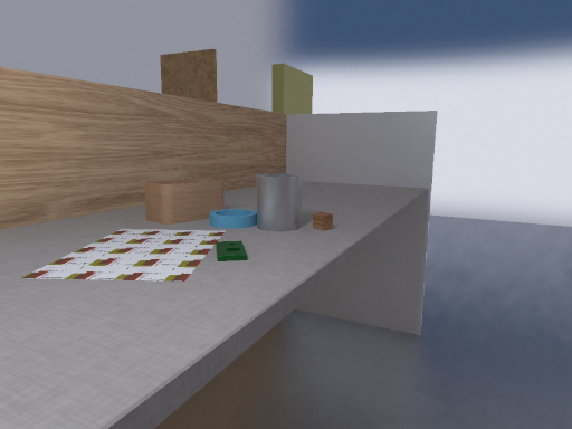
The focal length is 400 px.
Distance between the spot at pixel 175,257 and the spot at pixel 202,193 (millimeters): 319
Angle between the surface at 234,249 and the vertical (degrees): 89
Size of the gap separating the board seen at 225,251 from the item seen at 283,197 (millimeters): 124
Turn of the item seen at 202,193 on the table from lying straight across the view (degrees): 49
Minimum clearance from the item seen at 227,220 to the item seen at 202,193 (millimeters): 37
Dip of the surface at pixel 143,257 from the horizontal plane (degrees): 0
